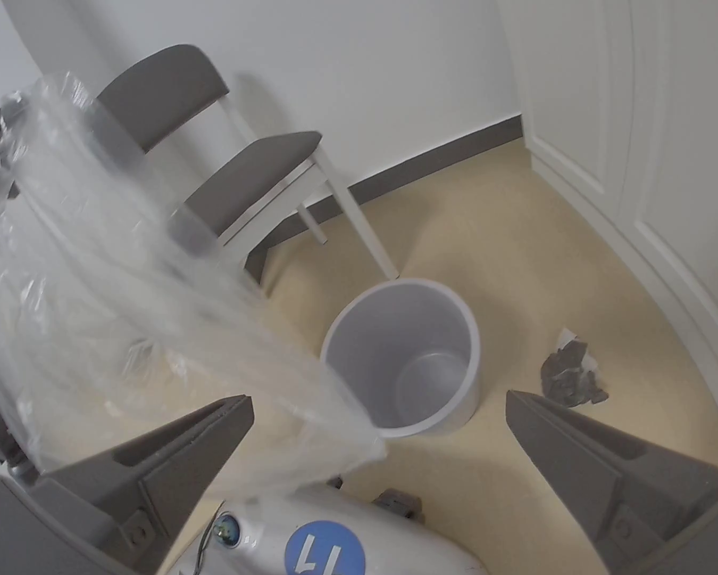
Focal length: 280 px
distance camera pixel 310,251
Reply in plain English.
Along the camera's viewing axis, pixel 310,251 is 102.3 cm out.

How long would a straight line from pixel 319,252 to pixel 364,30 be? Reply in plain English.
The distance separating pixel 319,252 and pixel 364,30 is roughly 73.6 cm.

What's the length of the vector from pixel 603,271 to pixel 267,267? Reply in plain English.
Taking depth into account, pixel 603,271 and pixel 267,267 are 110.9 cm apart.

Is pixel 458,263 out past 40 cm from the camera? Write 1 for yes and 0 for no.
1

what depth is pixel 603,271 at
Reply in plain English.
Along the camera's viewing axis, pixel 603,271 is 47.3 cm out.

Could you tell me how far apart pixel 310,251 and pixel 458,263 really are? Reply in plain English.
The distance of pixel 310,251 from pixel 458,263 is about 56.3 cm.

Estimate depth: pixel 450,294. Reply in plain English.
Along the camera's viewing axis, pixel 450,294 is 36.5 cm out.

